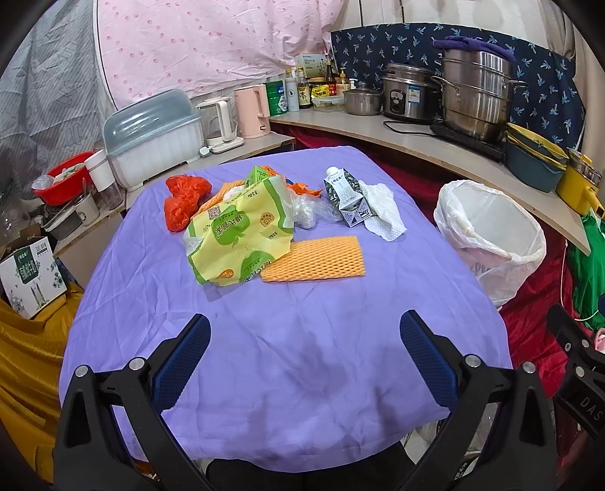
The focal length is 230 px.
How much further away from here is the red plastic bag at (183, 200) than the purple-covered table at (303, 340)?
~160 mm

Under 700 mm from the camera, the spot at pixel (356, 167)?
yes

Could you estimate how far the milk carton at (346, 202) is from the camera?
~360 mm

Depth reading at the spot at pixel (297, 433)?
~162 mm

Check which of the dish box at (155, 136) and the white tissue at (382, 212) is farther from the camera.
the dish box

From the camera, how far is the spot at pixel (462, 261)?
~305 mm

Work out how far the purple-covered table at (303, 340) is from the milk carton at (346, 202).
~221 mm

